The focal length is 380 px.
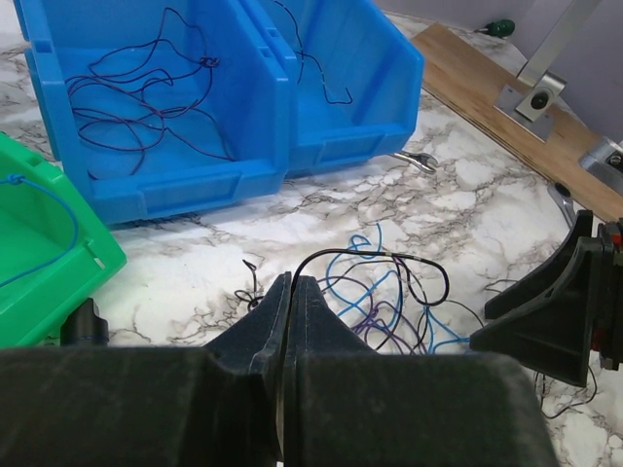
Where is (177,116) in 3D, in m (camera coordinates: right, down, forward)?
(-0.123, -0.110, 0.343)

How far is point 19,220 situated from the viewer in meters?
0.258

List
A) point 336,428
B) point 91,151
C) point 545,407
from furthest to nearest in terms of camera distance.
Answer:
point 545,407 → point 91,151 → point 336,428

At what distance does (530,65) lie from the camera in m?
0.559

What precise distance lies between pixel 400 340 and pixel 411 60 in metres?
0.256

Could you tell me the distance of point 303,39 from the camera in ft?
1.572

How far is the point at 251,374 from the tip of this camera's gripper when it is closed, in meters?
0.102

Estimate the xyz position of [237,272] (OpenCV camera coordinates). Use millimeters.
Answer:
(-61, 28, 302)

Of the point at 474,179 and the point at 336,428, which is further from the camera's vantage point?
the point at 474,179

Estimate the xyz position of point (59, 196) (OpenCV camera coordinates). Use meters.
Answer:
(-0.140, -0.023, 0.208)

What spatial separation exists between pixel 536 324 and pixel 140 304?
27.5cm

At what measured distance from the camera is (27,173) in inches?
8.05

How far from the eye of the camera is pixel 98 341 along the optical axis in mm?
226

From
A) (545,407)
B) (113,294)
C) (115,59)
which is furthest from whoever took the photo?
(115,59)

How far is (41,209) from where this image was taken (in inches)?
9.09

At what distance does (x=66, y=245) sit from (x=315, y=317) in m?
0.225

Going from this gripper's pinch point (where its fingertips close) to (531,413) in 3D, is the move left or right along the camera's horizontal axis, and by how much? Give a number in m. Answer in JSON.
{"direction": "right", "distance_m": 0.024}

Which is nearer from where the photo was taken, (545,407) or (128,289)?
(128,289)

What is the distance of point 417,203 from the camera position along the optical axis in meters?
0.422

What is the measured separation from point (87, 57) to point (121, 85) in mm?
45

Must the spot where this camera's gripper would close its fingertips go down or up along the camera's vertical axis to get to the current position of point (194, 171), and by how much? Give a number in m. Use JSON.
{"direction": "up", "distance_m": 0.066}

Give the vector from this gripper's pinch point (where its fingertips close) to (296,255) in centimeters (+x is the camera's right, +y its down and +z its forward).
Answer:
(-0.9, -0.4, 18.1)

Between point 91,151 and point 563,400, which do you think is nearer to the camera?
point 91,151

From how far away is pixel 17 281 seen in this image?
9.43 inches

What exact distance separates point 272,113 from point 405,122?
15.8cm

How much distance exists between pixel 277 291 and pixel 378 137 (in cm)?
28.1

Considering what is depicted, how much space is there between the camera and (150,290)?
271mm
